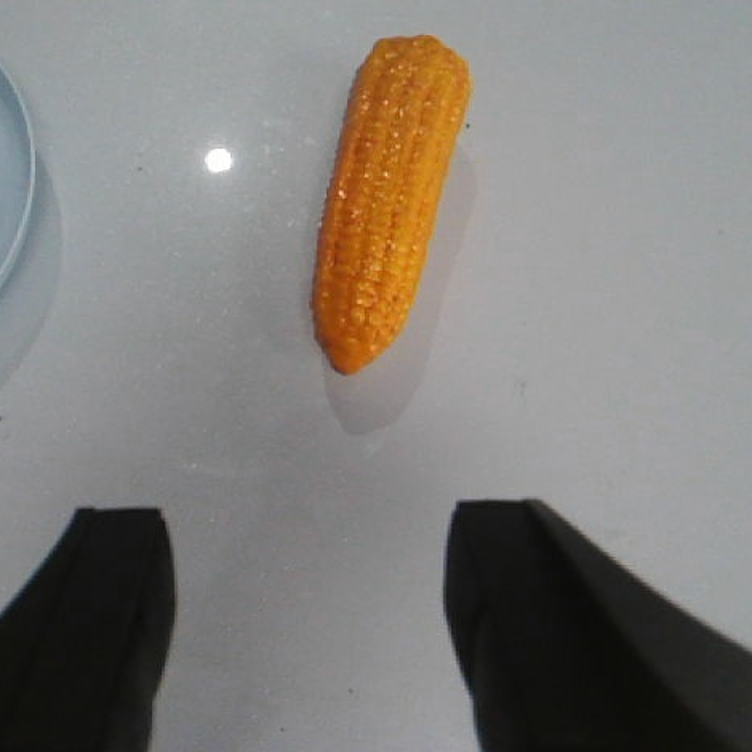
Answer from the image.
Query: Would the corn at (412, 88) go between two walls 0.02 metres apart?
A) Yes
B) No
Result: B
